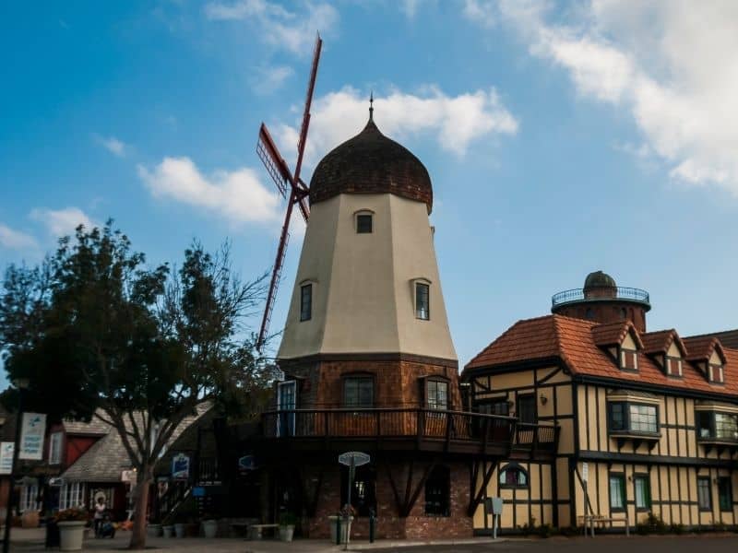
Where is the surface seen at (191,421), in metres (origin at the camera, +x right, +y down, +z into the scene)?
(-8.48, 6.94, 41.69)

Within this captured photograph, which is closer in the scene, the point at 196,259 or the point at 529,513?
the point at 196,259

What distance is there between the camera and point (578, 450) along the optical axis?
95.2 ft

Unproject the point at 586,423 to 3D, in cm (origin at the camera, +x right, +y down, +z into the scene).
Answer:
(737, 499, 2962)

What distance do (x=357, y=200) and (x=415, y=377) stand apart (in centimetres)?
637

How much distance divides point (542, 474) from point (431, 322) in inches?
259

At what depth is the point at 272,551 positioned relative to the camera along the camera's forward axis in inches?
829

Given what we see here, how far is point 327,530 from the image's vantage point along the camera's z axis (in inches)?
1005

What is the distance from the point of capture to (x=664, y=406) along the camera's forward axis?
106 feet

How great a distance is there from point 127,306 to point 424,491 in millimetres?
10446

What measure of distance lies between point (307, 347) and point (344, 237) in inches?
153

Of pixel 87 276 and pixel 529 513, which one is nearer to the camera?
pixel 87 276

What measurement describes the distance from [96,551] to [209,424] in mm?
14607

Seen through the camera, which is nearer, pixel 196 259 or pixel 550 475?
pixel 196 259

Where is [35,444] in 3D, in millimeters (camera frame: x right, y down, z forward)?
(-7685, 3879, 20109)

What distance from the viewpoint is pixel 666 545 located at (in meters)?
25.4

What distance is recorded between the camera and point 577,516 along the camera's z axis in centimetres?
2873

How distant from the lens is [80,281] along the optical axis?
22.9m

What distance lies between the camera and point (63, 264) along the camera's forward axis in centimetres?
2325

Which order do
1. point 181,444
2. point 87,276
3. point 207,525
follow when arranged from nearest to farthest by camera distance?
point 87,276 < point 207,525 < point 181,444

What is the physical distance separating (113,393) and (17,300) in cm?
384

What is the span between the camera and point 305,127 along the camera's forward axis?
121ft

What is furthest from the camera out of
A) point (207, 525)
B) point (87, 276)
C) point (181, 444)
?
point (181, 444)
